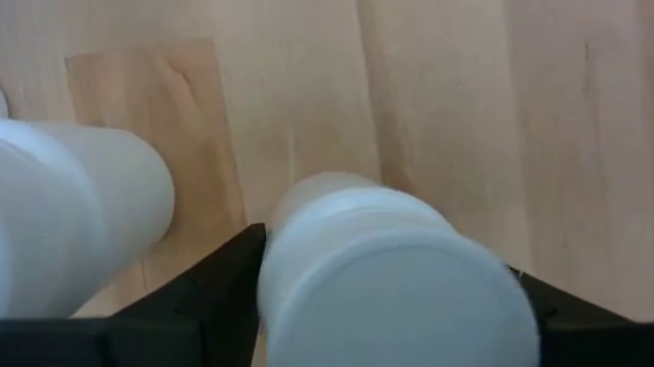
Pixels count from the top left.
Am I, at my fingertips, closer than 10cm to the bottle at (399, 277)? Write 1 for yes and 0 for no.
1
